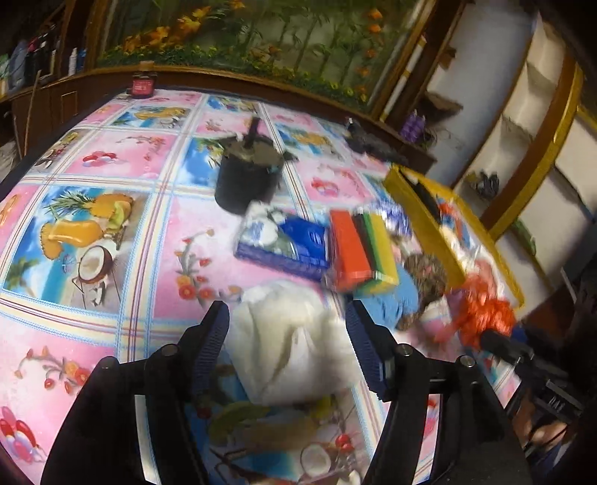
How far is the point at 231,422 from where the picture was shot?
0.310ft

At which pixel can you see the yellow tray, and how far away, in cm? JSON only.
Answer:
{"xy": [425, 219], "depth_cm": 28.3}

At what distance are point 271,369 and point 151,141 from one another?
0.965 ft

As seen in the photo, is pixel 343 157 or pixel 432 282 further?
pixel 343 157

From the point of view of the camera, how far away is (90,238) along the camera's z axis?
13.0 centimetres

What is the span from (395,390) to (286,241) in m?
0.12

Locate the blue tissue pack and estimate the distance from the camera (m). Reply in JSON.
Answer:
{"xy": [287, 242], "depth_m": 0.165}

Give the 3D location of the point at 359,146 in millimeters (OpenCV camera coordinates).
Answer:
(161, -219, 458)

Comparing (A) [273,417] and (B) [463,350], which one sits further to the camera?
(B) [463,350]

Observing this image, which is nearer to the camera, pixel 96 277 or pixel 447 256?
pixel 96 277

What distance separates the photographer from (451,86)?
3.534 ft

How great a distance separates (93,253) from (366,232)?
209mm

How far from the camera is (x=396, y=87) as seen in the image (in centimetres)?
115.1

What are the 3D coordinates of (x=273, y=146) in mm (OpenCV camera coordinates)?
(-13, -94, 205)

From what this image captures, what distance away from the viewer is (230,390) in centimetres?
10.7

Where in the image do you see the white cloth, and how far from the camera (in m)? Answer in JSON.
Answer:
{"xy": [287, 343], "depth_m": 0.122}

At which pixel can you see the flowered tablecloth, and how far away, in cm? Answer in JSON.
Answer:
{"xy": [112, 231], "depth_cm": 14.3}

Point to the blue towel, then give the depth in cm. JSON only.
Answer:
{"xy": [391, 302], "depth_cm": 14.9}

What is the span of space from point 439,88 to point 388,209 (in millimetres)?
1821

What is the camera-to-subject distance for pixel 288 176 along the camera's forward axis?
0.28 meters

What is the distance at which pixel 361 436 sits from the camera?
0.10m

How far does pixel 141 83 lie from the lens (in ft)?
1.05
